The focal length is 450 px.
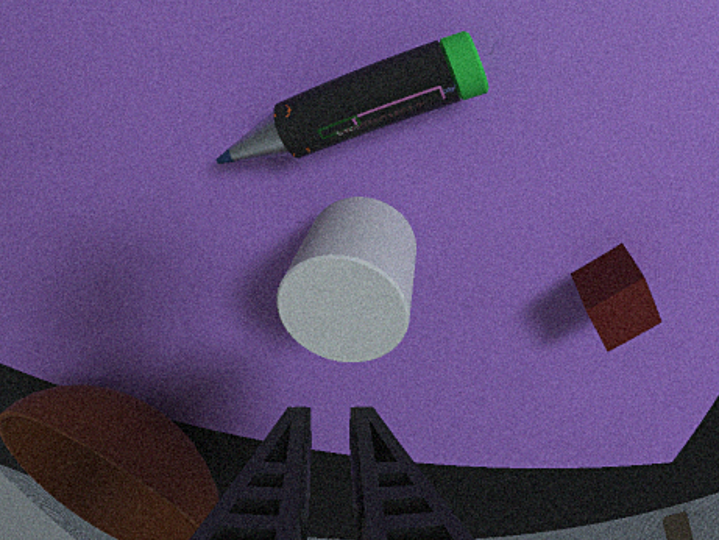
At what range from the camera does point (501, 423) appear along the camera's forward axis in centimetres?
19.9

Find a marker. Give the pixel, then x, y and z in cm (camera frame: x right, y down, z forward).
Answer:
(367, 100), at (0.2, -4.5, 11.3)

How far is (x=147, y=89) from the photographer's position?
13.8cm

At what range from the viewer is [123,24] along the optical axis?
12.5 cm

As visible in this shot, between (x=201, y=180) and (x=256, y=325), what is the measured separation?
0.068m

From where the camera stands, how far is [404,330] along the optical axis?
0.410 feet

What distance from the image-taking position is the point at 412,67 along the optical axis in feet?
0.353

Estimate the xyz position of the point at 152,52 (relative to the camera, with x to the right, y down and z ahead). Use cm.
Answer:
(-7.2, -7.5, 13.0)

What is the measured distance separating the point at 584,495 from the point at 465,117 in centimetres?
24.0

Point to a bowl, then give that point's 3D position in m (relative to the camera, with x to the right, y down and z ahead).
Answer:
[123,445], at (-0.110, 0.085, 0.179)

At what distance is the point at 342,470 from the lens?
0.800 ft

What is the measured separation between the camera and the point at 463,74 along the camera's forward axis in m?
0.105

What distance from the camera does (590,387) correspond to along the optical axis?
0.590ft

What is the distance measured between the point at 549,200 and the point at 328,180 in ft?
0.247

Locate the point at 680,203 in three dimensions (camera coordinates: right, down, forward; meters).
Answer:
(0.115, -0.022, 0.129)

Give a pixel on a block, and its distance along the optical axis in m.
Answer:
(616, 297), 0.128 m

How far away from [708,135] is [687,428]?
6.37 inches

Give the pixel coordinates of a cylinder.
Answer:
(351,281)
